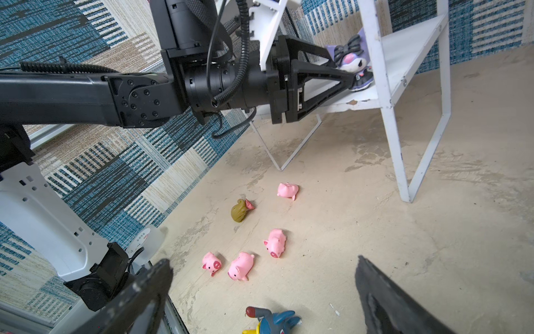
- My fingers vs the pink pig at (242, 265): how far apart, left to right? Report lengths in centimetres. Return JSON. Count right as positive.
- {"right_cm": -3.5}
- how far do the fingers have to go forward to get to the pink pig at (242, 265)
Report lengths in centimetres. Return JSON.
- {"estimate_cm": 15.3}
